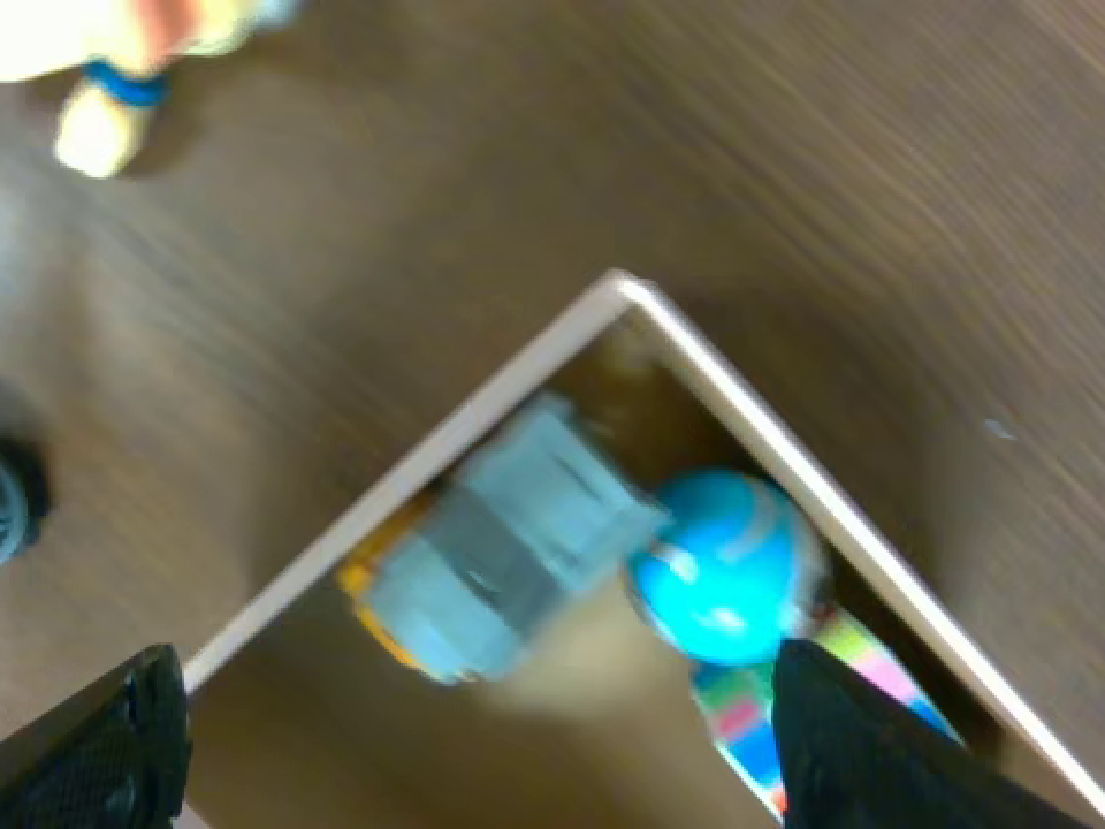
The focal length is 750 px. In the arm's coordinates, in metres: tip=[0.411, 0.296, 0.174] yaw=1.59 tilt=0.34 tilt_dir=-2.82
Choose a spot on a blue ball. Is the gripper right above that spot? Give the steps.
Blue ball: at (730, 574)
Where the gripper would land: (504, 495)
Gap right in the picture ≈ 0.065 m
Gap up in the picture ≈ -0.023 m
Picture right, in the arm's axes = (cos(yaw), sin(yaw)) = (cos(1.59), sin(1.59)) = (-0.019, 1.000)
Picture up, in the arm's axes = (-sin(yaw), cos(yaw)) = (-1.000, -0.019)
Move = gap right · picture right + gap up · picture up = 0.065 · (-0.019, 1.000) + (-0.023) · (-1.000, -0.019) = (0.022, 0.065) m
New position = tip + move = (0.411, 0.296) + (0.022, 0.065) = (0.433, 0.361) m
Distance to move = √(0.022² + 0.065²) = 0.069 m
Lined up (within 0.02 m)? 0.069 ≥ 0.02, so no
